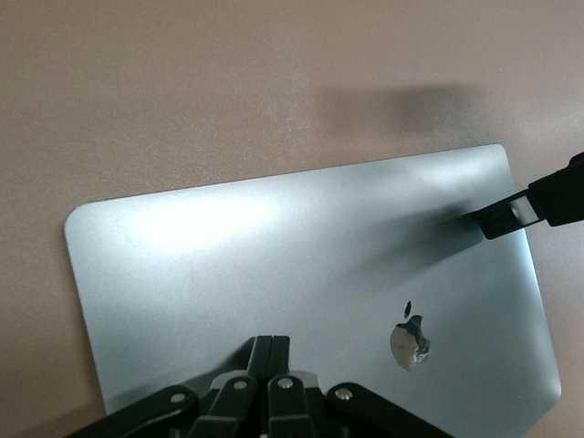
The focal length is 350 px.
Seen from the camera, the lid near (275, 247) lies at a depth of 0.178 m.
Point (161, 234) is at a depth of 0.152 m.
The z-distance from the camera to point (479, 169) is 0.274 m.
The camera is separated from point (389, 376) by 0.203 m.
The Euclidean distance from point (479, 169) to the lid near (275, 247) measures 0.189 m.
